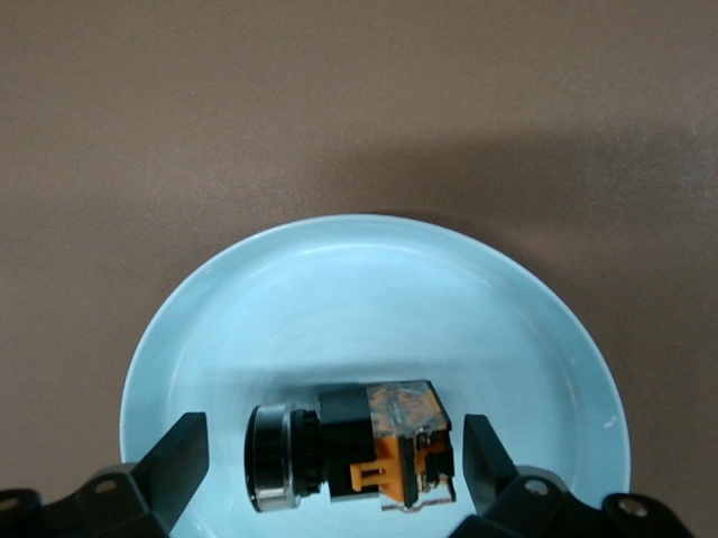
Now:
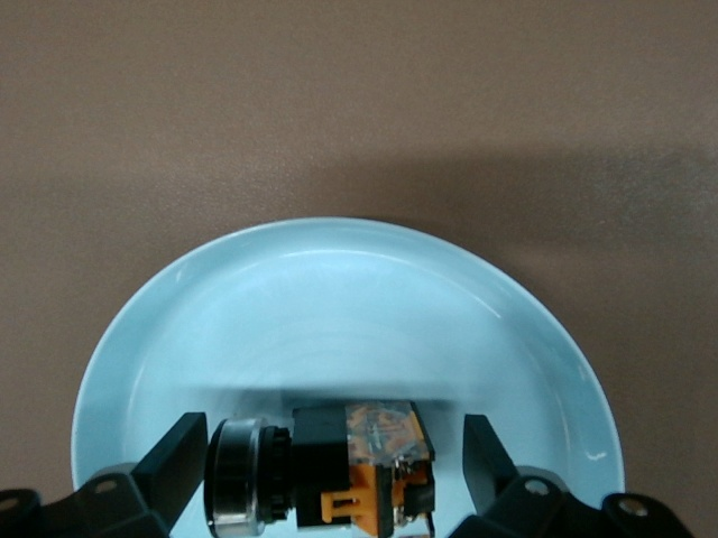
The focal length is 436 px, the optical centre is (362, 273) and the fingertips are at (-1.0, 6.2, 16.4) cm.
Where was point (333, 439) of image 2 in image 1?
[358, 417]
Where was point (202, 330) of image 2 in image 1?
[231, 326]
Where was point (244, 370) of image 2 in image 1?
[272, 360]
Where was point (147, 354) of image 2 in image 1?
[182, 352]
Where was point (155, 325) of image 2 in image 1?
[187, 325]
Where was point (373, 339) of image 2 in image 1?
[389, 324]
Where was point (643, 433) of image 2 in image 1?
[647, 399]
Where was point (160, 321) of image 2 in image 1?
[192, 321]
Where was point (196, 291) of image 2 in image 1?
[223, 291]
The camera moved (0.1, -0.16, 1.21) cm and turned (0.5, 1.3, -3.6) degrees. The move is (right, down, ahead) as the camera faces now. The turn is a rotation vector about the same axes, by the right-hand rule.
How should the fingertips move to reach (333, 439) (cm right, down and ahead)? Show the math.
In image 1: (358, 417)
Lens distortion: small
Without the rotation = (358, 417) rotated by (-0.5, -1.3, 3.6) degrees = (339, 420)
Disparity in y = 420 − 439 = -19 px
Pixels from centre = 420 − 273 = 147 px
Depth = (focal length × move down − pixels from centre × move ahead) ÷ disparity = (436 × (-0.16) − 147 × 1.21) ÷ (-19) = (-69.76 − 177.87) ÷ (-19) = -247.63 ÷ (-19) = 13.0 cm
Right of the camera = (x − centre x) × depth ÷ focal length = (333 − 362) × 13.0 ÷ 436 = -0.9 cm
Down from the camera = (y − centre y) × depth ÷ focal length = (439 − 273) × 13.0 ÷ 436 = 4.9 cm
From the fingertips = (right, down, depth) − fingertips = (-0.9, 4.9, 13.0) − (-1.0, 6.2, 16.4) = (0.1, -1.3, -3.4) cm
Would closing now pinch that exact spot? maybe
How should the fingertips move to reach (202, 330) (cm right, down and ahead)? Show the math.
In image 1: (231, 326)
Lens distortion: small
Without the rotation = (231, 326) rotated by (-0.5, -1.3, 3.6) degrees = (217, 322)
Disparity in x = 217 − 202 = 15 px
Pixels from centre = 217 − 362 = -145 px
Depth = (focal length × move right − pixels from centre × move ahead) ÷ disparity = (436 × 0.1 − (-145) × 1.21) ÷ 15 = (43.6 − (-175.45)) ÷ 15 = 219.05 ÷ 15 = 14.6 cm
Right of the camera = (x − centre x) × depth ÷ focal length = (202 − 362) × 14.6 ÷ 436 = -5.4 cm
Down from the camera = (y − centre y) × depth ÷ focal length = (330 − 273) × 14.6 ÷ 436 = 1.9 cm
From the fingertips = (right, down, depth) − fingertips = (-5.4, 1.9, 14.6) − (-1.0, 6.2, 16.4) = (-4.4, -4.3, -1.8) cm
Would closing now pinch that exact spot? no
